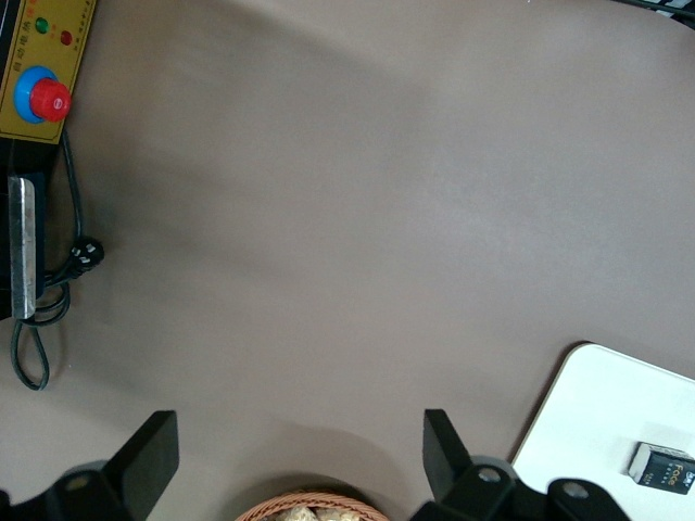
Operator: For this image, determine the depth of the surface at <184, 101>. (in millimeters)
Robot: 472
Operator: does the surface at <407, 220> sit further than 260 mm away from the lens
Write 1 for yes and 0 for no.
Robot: 1
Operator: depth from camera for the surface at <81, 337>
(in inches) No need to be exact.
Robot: 21
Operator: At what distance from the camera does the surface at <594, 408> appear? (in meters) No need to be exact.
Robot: 0.53
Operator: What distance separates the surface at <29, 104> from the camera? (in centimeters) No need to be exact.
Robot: 40
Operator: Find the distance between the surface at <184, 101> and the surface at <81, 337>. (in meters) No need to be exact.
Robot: 0.32
